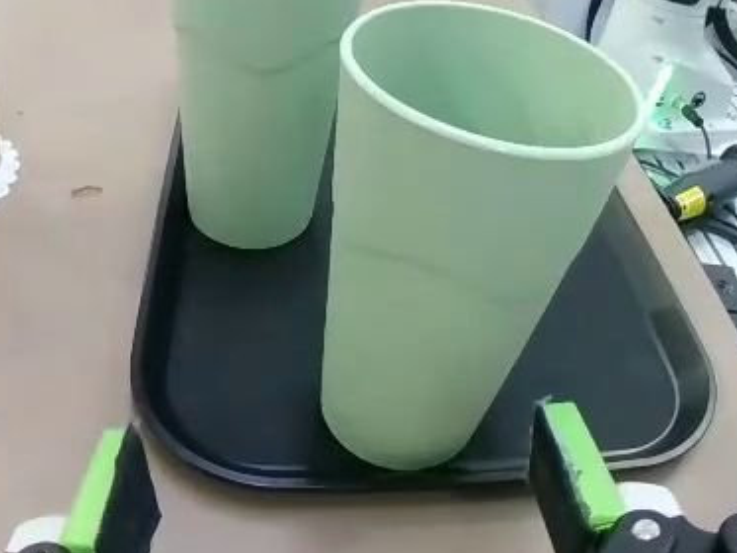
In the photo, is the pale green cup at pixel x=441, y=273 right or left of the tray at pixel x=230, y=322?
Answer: right
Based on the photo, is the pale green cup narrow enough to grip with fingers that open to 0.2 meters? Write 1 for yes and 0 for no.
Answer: 1
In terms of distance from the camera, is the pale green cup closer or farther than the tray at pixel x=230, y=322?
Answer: closer
